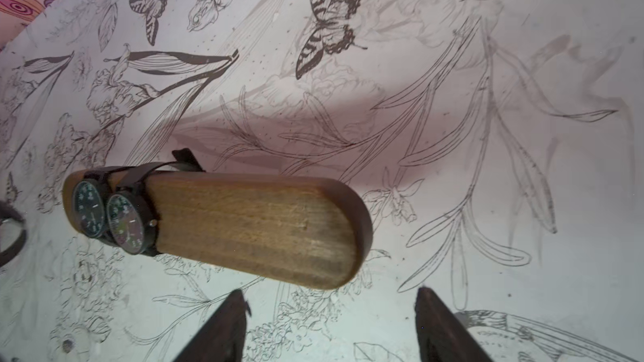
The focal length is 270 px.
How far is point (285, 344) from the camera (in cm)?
21.8
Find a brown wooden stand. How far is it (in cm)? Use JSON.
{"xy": [287, 229], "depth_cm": 13.4}
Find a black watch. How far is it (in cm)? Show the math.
Pixel: (90, 195)
Endpoints: (91, 237), (103, 167)
Size in the image = sqrt((103 - 91)^2 + (237 - 167)^2) = 71 px
Physical size: about 4.8 cm
Distance from the camera = focal length * physical size / size in the image = 270 * 4.8 / 71 = 18.3 cm
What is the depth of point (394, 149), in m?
0.201
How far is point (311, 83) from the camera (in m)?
0.238
